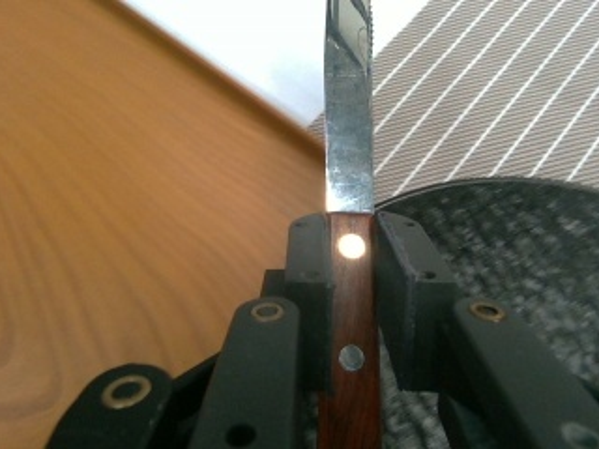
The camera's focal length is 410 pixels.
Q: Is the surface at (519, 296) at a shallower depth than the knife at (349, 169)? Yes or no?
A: no
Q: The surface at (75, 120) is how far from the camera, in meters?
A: Roughly 0.196 m from the viewpoint.
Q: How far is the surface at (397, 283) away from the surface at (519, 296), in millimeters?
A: I get 79 mm.
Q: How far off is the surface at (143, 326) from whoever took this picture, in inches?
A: Maybe 6.3 in.
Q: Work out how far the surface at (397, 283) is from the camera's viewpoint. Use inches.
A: The depth is 3.2 in.
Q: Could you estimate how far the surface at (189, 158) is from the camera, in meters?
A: About 0.183 m from the camera.
